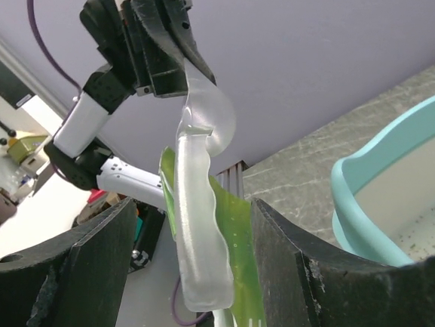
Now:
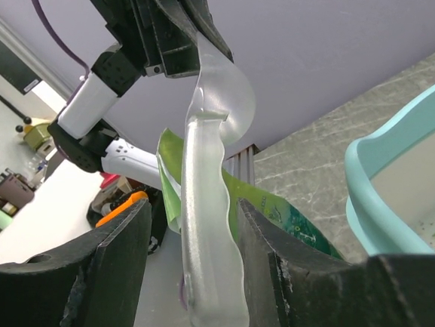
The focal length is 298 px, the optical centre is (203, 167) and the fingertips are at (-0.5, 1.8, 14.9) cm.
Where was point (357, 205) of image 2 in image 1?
[343, 219]
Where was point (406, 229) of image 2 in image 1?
[388, 241]
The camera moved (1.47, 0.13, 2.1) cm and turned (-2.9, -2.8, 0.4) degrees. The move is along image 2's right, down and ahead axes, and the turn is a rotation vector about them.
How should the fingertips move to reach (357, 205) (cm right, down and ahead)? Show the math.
In image 1: (343, 219)
Lens distortion: small
Without the rotation = (343, 219) rotated by (2.9, 2.8, -0.4) degrees = (360, 204)
Disparity in x = 360 - 357 = 3 px, too small to triangulate
Depth ≈ 32.4 cm
Right of the camera ≈ 17.0 cm
Down from the camera ≈ 4.1 cm
Offset = (right, down, depth) - fingertips = (17.0, 4.1, 32.4) - (-0.5, 1.8, 14.9) = (17.5, 2.3, 17.5) cm
Would closing now pinch that exact spot? no
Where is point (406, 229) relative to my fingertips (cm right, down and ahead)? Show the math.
In image 1: (388, 241)
Lens distortion: small
Without the rotation = (388, 241) rotated by (2.9, 2.8, -0.4) degrees = (407, 226)
Disparity in y = 226 - 229 = -3 px, too small to triangulate
Depth ≈ 24.5 cm
Right of the camera ≈ 17.0 cm
Down from the camera ≈ 5.1 cm
Offset = (right, down, depth) - fingertips = (17.0, 5.1, 24.5) - (-0.5, 1.8, 14.9) = (17.5, 3.3, 9.6) cm
Would closing now pinch that exact spot? no
